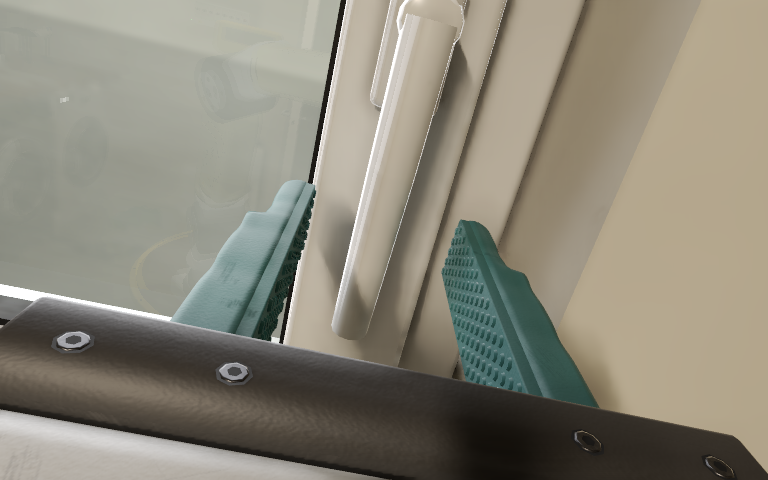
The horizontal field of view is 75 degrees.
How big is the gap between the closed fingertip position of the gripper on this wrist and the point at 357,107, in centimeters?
5.9

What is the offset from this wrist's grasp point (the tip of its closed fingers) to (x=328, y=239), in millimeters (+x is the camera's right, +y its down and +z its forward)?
(-25, 3, 49)

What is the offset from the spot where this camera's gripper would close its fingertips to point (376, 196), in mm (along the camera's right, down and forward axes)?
(-2, -12, -12)

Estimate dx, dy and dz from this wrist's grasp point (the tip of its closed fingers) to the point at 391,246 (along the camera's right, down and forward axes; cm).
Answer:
(0.4, 0.6, 0.0)

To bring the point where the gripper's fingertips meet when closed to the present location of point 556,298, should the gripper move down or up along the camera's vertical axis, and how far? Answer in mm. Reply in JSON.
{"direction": "down", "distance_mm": 25}

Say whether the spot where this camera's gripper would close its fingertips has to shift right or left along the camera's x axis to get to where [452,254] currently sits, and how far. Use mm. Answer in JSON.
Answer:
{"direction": "right", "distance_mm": 26}

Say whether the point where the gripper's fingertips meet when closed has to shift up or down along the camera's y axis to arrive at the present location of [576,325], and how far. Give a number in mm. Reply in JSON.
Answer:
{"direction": "down", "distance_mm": 34}

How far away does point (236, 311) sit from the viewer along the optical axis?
0.10 meters

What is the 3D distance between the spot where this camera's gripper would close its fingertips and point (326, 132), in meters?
0.06

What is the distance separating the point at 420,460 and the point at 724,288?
0.531ft

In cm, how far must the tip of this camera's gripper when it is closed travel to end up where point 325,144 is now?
5.5

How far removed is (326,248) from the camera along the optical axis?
0.776ft

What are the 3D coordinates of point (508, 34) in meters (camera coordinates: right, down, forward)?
(0.055, -0.091, 0.221)

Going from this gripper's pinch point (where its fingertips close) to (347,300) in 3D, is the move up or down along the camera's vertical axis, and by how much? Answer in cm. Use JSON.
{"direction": "down", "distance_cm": 2.7}

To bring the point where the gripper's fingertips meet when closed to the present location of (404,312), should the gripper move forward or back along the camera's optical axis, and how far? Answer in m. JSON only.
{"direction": "forward", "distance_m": 0.065}

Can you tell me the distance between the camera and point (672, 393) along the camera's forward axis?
19.3cm

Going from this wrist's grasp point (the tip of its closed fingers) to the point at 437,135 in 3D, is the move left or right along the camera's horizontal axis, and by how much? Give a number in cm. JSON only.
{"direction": "right", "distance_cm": 2.4}

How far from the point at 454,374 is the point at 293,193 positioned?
181 mm

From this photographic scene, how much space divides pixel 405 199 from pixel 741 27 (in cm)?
11.0

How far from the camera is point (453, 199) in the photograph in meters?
0.25
